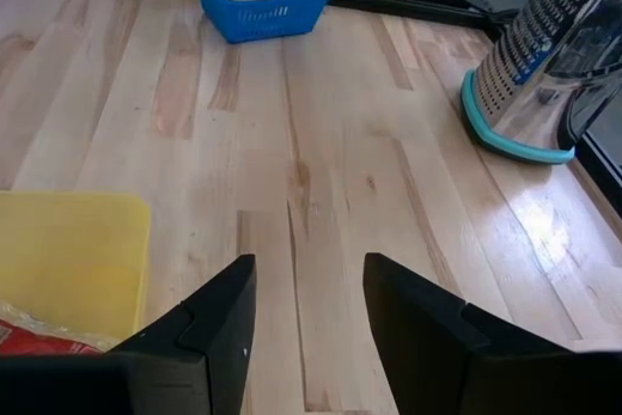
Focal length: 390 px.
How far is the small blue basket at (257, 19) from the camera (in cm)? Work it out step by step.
Actual size: about 13.6 cm
Opposite edges: (211, 19), (316, 19)
Apparent size = 316 - 211 = 105 px
Depth = focal length * actual size / apparent size = 390 * 13.6 / 105 = 50.5 cm
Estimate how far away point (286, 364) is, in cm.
25.7
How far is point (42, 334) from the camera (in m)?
0.22
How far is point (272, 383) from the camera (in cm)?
24.8
